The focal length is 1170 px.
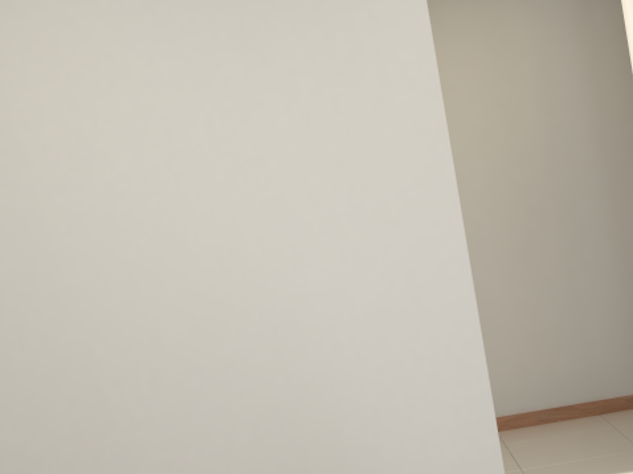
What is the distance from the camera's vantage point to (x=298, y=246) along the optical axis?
4401 millimetres

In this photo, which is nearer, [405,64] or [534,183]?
[405,64]

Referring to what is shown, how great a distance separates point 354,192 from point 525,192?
364cm

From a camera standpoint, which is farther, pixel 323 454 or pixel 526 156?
pixel 526 156

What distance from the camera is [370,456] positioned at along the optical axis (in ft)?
14.5

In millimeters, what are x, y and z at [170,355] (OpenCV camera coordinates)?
(-552, 448, 4427)

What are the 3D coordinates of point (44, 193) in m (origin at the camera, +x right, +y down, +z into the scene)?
(-1.02, -0.16, 4.42)

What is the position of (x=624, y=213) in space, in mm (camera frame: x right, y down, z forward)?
(2054, -154, 7787)

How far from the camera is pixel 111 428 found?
444 cm

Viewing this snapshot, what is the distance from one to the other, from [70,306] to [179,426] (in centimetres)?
61

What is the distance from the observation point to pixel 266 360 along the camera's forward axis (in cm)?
442

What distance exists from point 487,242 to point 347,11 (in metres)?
3.70

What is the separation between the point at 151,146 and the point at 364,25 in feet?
3.00

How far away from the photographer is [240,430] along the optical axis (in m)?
4.43

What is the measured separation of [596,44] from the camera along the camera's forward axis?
776 cm

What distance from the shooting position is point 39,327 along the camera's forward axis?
444 centimetres

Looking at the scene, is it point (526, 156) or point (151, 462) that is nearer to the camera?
point (151, 462)

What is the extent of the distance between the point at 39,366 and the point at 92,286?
1.19ft

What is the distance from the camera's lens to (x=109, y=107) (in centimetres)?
440

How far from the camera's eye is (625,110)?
25.5 ft

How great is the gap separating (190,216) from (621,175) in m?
4.22
